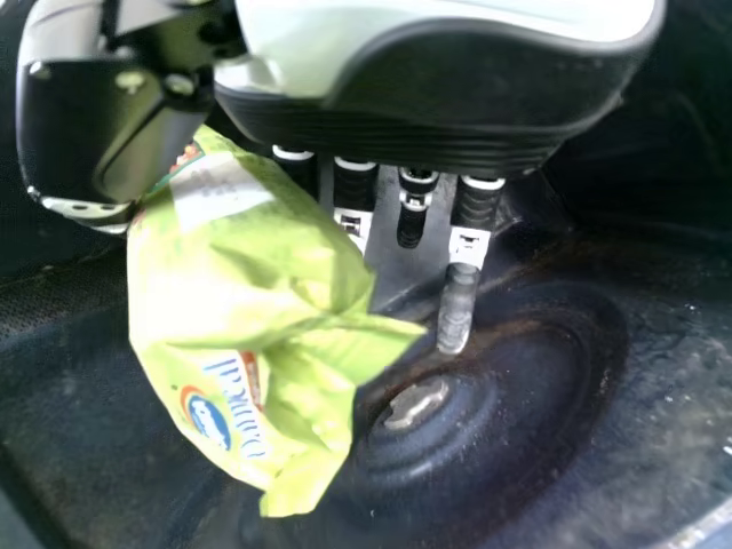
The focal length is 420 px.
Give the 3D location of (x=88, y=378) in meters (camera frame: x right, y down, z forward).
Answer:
(-0.185, 0.083, 0.218)

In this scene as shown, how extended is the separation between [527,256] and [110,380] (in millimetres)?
331

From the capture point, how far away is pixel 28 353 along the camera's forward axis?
0.586 feet

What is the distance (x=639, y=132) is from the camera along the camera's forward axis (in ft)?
0.493

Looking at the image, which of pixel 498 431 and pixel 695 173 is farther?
pixel 498 431

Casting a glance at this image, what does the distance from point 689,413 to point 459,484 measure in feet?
0.292

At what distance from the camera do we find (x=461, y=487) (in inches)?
5.53

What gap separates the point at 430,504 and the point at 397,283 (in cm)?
26.1

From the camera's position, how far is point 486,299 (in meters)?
0.330

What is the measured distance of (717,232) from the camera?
0.430ft

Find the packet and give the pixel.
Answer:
(246, 310)

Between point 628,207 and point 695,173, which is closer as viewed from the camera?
point 695,173

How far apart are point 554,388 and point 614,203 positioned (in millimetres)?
118

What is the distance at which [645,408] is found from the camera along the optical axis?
107 mm

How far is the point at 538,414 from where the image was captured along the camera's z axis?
0.157 m

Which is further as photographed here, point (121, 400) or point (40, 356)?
point (121, 400)

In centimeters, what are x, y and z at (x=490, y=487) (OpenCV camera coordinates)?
(3.9, 8.5, 13.0)

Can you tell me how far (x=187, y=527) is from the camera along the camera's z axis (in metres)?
0.201
